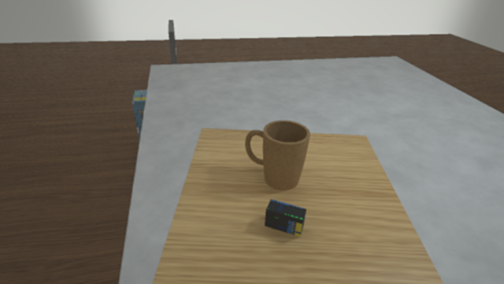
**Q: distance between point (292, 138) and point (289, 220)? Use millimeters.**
158

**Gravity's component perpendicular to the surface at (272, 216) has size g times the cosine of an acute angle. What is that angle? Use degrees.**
90

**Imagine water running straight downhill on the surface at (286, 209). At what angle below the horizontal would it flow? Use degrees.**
0

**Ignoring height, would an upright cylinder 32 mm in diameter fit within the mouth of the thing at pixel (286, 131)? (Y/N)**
Y

